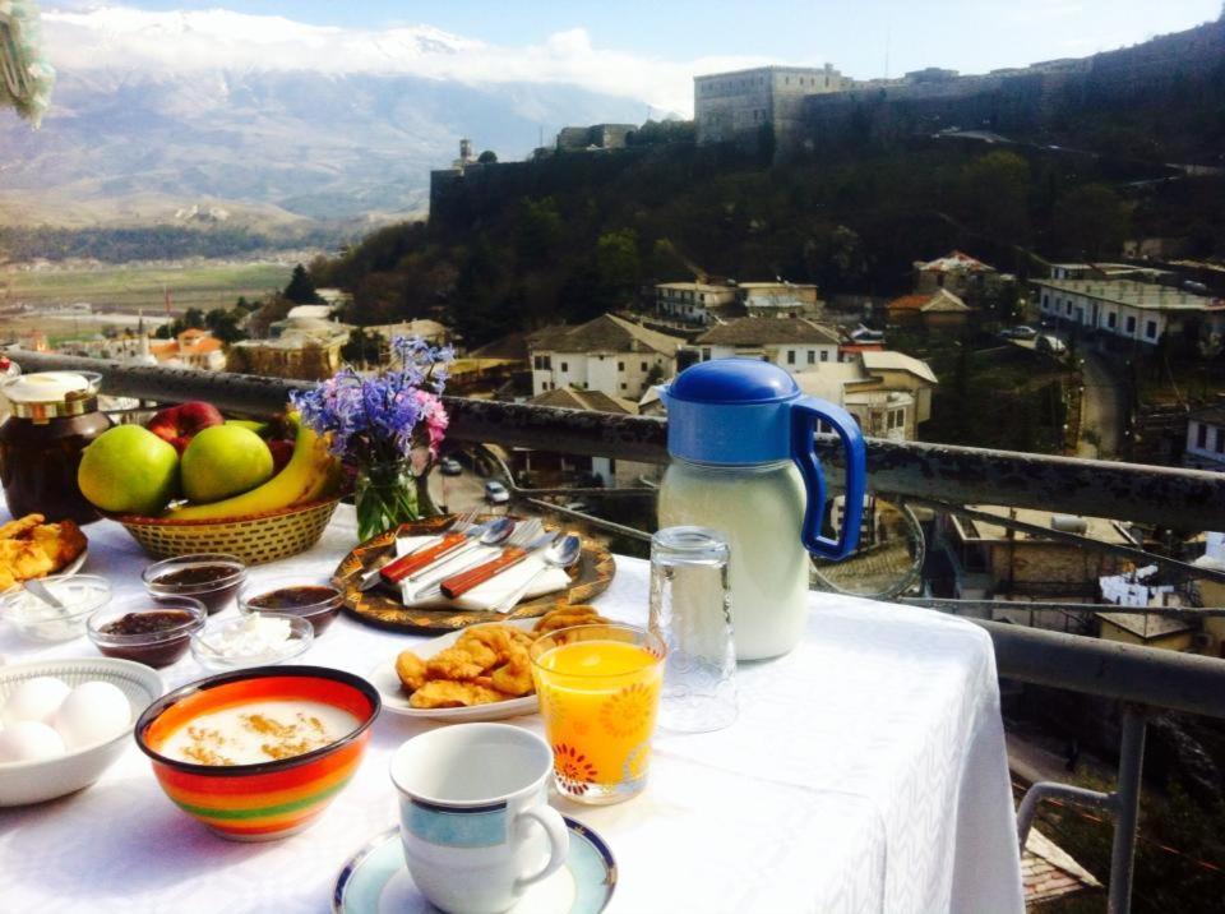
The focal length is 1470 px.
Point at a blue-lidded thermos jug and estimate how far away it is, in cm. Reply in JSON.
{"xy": [759, 489], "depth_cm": 107.5}
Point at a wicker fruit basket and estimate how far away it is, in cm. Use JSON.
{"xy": [234, 532], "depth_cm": 135.5}
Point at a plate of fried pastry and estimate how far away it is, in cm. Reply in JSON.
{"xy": [472, 670], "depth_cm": 103.2}
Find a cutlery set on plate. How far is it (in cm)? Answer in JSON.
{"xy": [472, 558], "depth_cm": 126.6}
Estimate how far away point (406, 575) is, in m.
1.248
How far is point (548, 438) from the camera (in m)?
1.742
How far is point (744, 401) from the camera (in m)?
1.063
